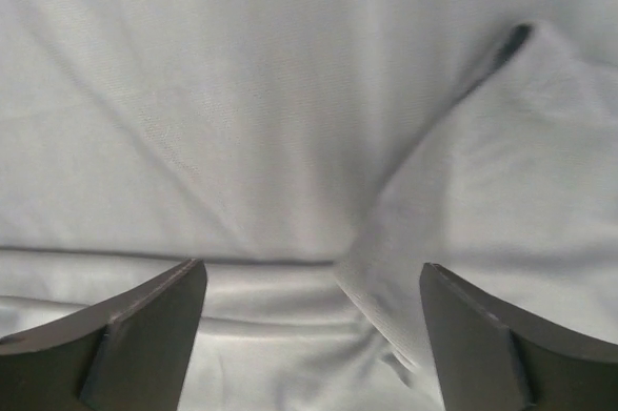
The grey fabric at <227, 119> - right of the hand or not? no
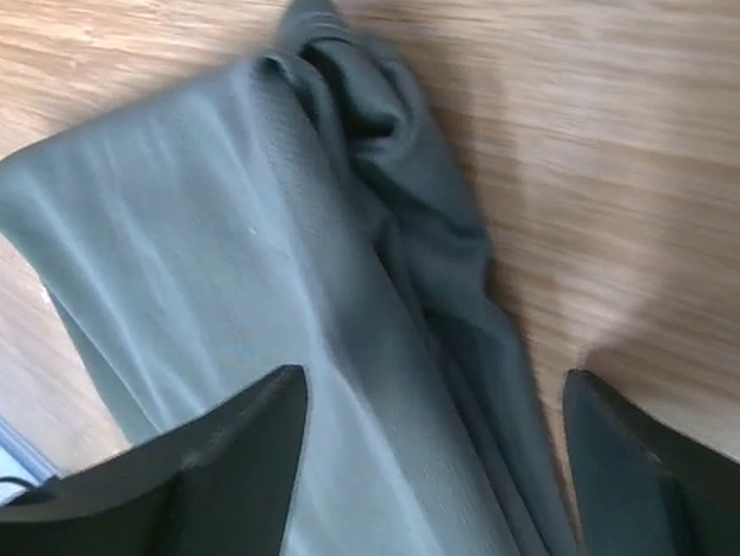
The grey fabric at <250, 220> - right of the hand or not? no
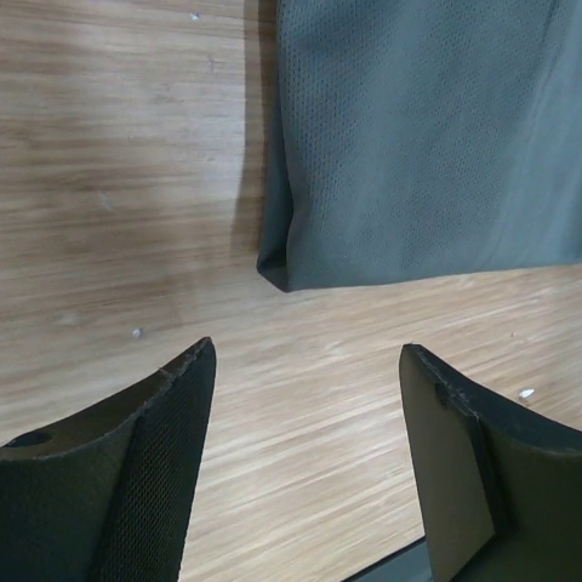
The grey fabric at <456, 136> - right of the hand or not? yes
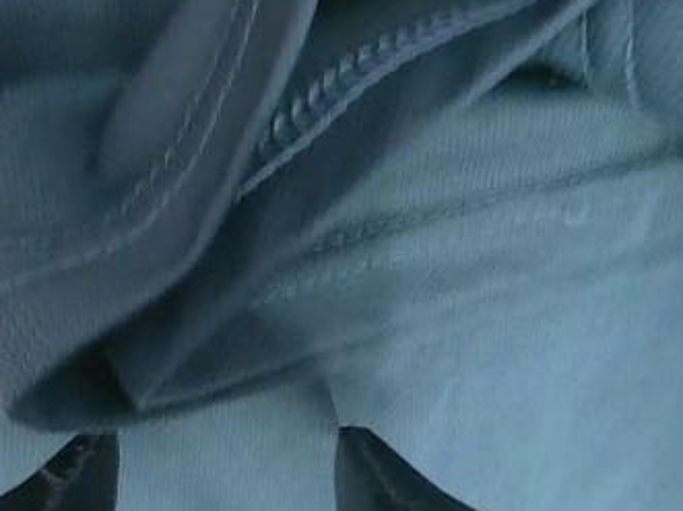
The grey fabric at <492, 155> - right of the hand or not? yes
